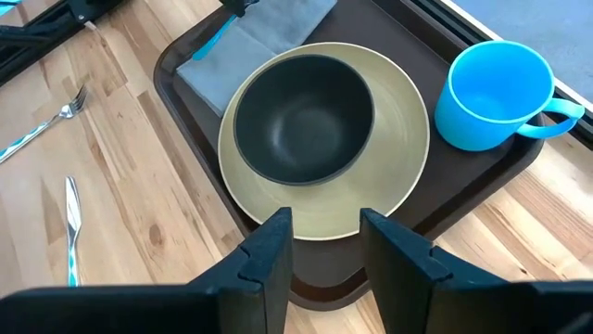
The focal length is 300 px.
- Of the grey napkin @ x=279, y=22 and the dark bowl @ x=306, y=111, which one is farther from the camera?
- the grey napkin
- Of the tray @ x=387, y=26 and the blue cup @ x=497, y=93, which one is farther from the camera?
- the tray
- Find the true width of the dark bowl @ x=306, y=111.
- 5.8 inches
- Say how far the beige plate @ x=375, y=185 is from the dark bowl @ x=306, y=111.
- 4.8 inches
